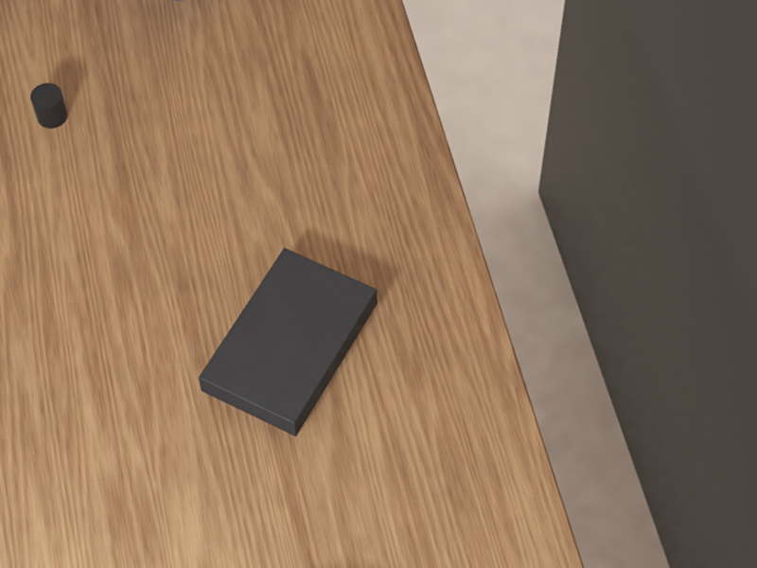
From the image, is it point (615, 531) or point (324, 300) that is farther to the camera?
point (615, 531)

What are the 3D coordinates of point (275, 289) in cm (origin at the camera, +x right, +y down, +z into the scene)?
(-8.6, 0.4, 132.4)

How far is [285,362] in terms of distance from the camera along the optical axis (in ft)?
4.226

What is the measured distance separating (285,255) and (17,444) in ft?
0.888

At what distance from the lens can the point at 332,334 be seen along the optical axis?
1.301 m

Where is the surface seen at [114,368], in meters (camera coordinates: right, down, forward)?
(-0.220, 0.071, 1.315)

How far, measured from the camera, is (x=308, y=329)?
1303 mm

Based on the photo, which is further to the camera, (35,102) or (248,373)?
(35,102)

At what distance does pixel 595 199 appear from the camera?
2153mm

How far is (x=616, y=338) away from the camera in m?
2.195

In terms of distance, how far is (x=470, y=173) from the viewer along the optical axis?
8.223ft

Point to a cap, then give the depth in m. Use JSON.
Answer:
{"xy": [49, 105], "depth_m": 1.418}

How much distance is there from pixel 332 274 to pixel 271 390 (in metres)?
0.120

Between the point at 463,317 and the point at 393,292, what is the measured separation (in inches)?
2.54

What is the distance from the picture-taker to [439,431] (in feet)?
4.210

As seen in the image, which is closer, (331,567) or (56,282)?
(331,567)

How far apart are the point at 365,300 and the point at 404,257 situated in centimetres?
7.1

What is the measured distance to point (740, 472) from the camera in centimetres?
177.7
